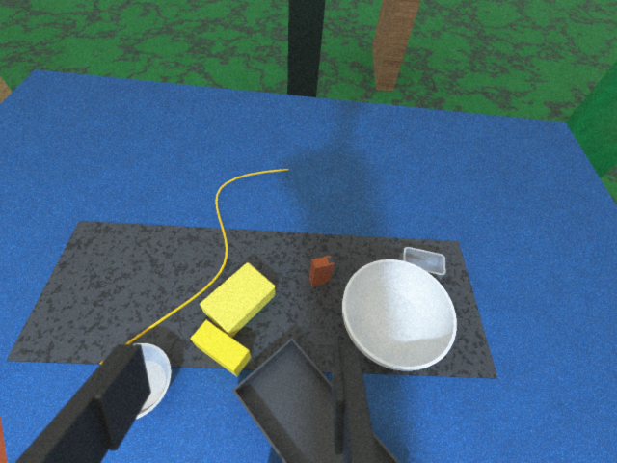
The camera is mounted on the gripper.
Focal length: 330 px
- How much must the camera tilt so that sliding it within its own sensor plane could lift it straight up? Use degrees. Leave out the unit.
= 55
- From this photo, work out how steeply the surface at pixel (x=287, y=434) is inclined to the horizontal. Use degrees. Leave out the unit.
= 0
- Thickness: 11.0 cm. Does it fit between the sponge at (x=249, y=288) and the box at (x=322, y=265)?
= No.
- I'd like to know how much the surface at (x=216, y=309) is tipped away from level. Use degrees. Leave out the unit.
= 0
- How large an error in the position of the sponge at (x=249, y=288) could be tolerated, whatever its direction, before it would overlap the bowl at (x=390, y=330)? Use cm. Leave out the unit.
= 10.2
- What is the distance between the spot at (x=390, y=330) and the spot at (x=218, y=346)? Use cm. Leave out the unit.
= 24.9
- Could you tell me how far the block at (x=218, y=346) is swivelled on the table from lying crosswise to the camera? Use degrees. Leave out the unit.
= 32
